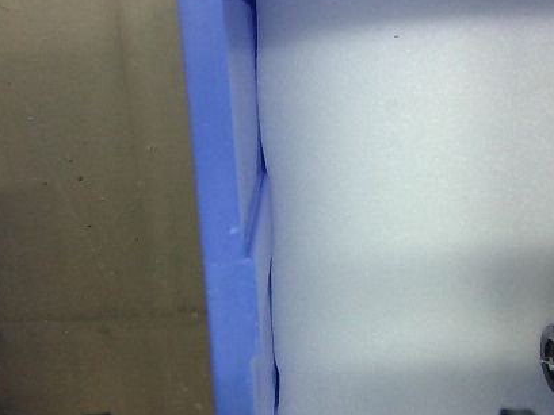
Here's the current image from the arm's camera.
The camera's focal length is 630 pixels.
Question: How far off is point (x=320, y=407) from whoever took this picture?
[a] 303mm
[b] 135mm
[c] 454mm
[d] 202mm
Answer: [a]

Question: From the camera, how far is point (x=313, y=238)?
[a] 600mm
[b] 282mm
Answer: [b]

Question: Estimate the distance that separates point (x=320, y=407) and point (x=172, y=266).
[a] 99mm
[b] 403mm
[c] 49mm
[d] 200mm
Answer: [a]

